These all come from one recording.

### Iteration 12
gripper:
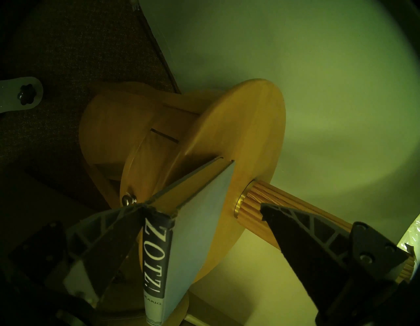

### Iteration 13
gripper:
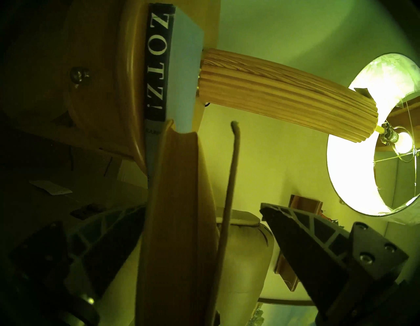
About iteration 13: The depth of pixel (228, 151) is 1.176 m.
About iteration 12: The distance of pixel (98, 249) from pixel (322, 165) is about 0.754 m.
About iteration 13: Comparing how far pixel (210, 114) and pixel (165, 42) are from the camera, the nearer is pixel (165, 42).
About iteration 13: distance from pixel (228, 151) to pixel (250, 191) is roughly 0.328 m
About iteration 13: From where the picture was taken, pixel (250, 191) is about 1.152 m away.
